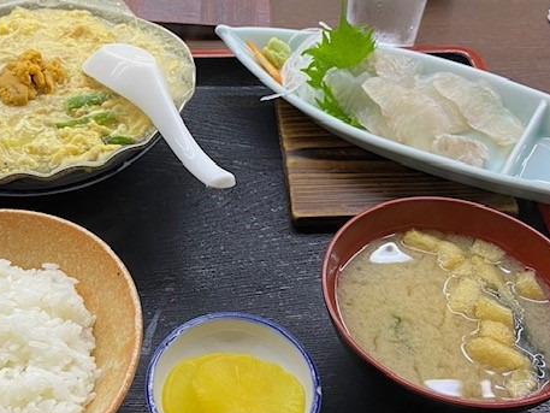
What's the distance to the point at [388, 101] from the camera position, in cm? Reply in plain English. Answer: Somewhere near 57.9 cm.
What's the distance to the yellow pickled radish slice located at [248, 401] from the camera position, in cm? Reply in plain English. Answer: Somewhere near 43.7 cm.
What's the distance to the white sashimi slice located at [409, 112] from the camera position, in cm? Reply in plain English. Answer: Somewhere near 57.3 cm.
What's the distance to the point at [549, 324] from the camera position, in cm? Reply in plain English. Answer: Somewhere near 45.6 cm.
